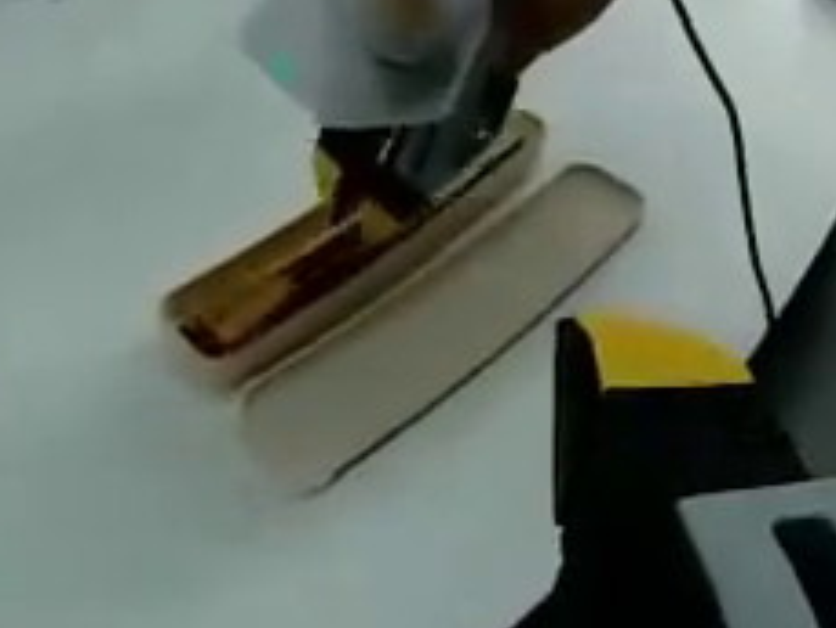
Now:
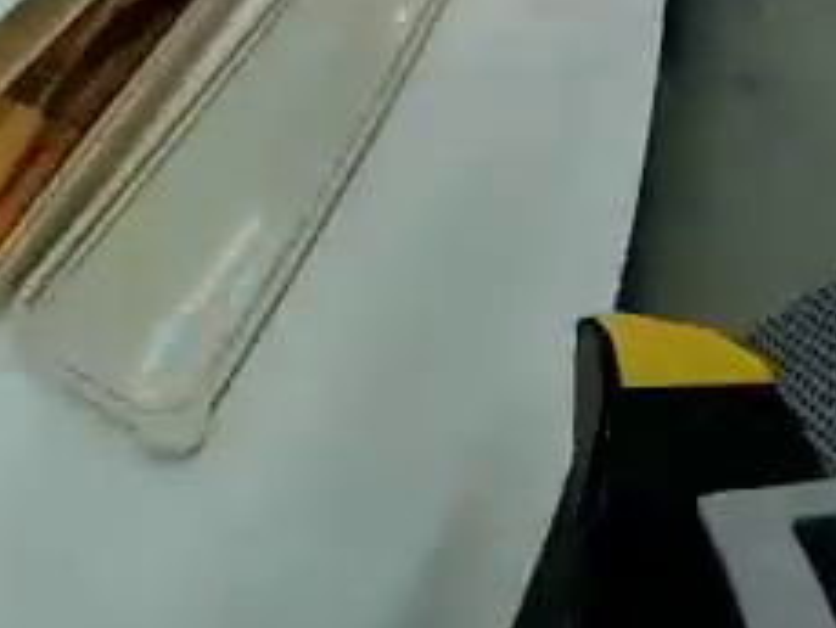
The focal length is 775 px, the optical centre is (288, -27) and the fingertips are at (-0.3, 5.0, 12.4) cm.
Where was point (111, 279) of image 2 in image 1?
[314, 385]
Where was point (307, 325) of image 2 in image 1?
[448, 434]
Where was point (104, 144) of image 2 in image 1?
[336, 305]
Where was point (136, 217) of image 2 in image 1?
[346, 352]
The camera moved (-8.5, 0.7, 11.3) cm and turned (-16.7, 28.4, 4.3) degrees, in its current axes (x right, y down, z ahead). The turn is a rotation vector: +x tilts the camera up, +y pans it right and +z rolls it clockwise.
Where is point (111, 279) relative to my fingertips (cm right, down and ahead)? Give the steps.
Same point in image 1: (314, 385)
Lens distortion: too large to triangulate
Depth ≈ 19.6 cm
Right of the camera ≈ -4.8 cm
Down from the camera ≈ 8.3 cm
Offset = (right, down, depth) − fingertips = (-4.8, 8.3, 19.6) − (-0.3, 5.0, 12.4) = (-4.5, 3.3, 7.2) cm
Between the fingers? no
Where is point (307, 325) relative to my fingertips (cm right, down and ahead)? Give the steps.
Same point in image 1: (448, 434)
Lens distortion: too large to triangulate
Depth ≈ 19.6 cm
Right of the camera ≈ 0.5 cm
Down from the camera ≈ 9.6 cm
Offset = (right, down, depth) − fingertips = (0.5, 9.6, 19.6) − (-0.3, 5.0, 12.4) = (0.8, 4.6, 7.2) cm
Between the fingers? no
